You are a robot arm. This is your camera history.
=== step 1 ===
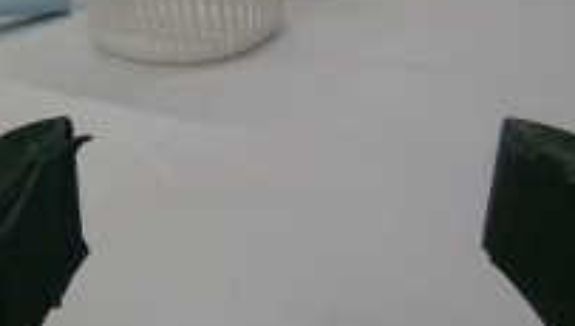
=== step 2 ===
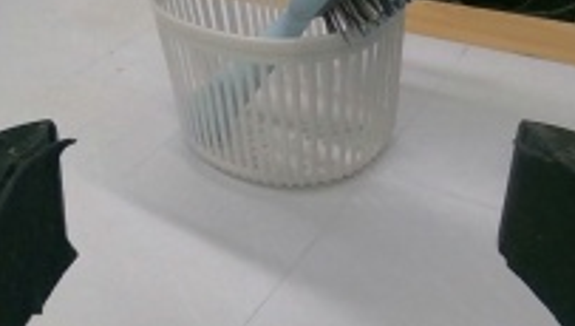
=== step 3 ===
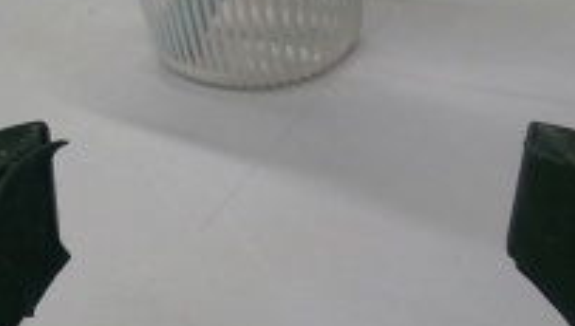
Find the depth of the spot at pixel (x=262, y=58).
Seen from the camera, the spot at pixel (x=262, y=58) lies at a depth of 31.4 centimeters.
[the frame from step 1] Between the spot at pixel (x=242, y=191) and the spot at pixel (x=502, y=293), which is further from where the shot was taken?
Of the spot at pixel (x=502, y=293) and the spot at pixel (x=242, y=191), the one farther from the camera is the spot at pixel (x=242, y=191).
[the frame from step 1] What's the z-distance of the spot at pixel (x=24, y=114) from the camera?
The distance between the lens and the spot at pixel (x=24, y=114) is 31.7 centimeters.
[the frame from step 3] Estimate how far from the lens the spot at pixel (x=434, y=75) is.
Relative to the camera, the spot at pixel (x=434, y=75) sits at a depth of 32.3 centimeters.
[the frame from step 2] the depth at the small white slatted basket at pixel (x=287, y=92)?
Seen from the camera, the small white slatted basket at pixel (x=287, y=92) lies at a depth of 28.3 centimeters.
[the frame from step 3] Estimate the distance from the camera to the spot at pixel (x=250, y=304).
The spot at pixel (x=250, y=304) appears at a camera distance of 22.5 centimeters.
